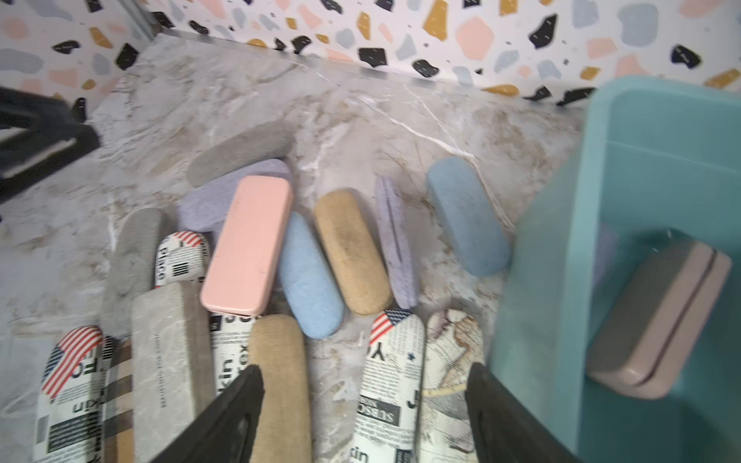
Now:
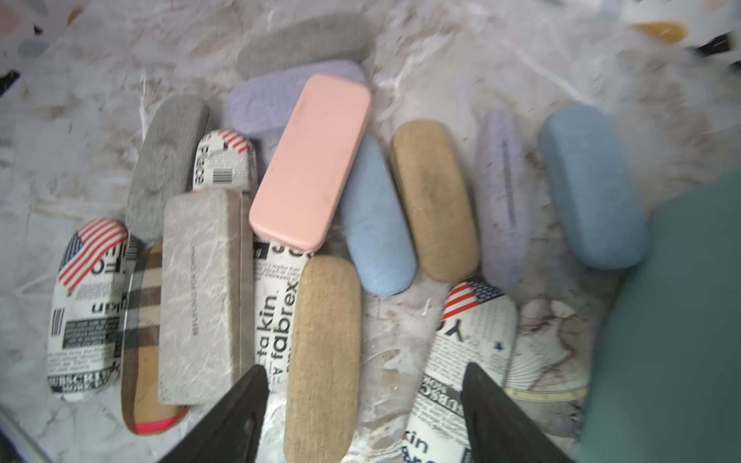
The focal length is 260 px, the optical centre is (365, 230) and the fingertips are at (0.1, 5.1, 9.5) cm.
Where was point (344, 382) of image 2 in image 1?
[294, 419]
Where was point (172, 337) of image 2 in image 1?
[144, 414]
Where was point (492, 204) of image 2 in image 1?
[385, 247]
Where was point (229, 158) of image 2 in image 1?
[184, 254]
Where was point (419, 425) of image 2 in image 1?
[360, 440]
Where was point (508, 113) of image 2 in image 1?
[397, 173]
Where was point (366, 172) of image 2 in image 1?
[294, 241]
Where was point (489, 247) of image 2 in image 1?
[391, 279]
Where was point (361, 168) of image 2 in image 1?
[290, 238]
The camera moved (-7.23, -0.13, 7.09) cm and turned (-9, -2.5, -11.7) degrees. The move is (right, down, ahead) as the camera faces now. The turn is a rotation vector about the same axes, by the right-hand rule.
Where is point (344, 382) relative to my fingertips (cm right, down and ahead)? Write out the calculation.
Same point in image 1: (294, 419)
Lens distortion: small
Without the rotation = (294, 419) rotated by (9, 2.5, 11.7) degrees = (282, 346)
Parallax in x = 282 − 344 = -62 px
Pixels from centre = 282 − 365 = -83 px
Depth = (focal length × move right − pixels from centre × move ahead) ÷ parallax = (260 × (-7.23) − (-83) × 7.09) ÷ (-62) = (-1879.8 − (-588.47)) ÷ (-62) = -1291.33 ÷ (-62) = 20.8 cm
Right of the camera ≈ -1.7 cm
Down from the camera ≈ 11.4 cm
From the fingertips = (right, down, depth) − fingertips = (-1.7, 11.4, 20.8) − (0.1, 5.1, 9.5) = (-1.8, 6.3, 11.3) cm
Would the fingertips close on that exact spot? no
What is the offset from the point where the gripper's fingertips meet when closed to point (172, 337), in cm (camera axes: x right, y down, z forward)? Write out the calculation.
Same point in image 1: (144, 414)
Lens distortion: small, but non-square pixels can throw off triangulation
Depth ≈ 21.0 cm
Right of the camera ≈ -15.6 cm
Down from the camera ≈ 8.1 cm
From the fingertips = (right, down, depth) − fingertips = (-15.6, 8.1, 21.0) − (0.1, 5.1, 9.5) = (-15.7, 3.0, 11.5) cm
Would the fingertips close on that exact spot? no
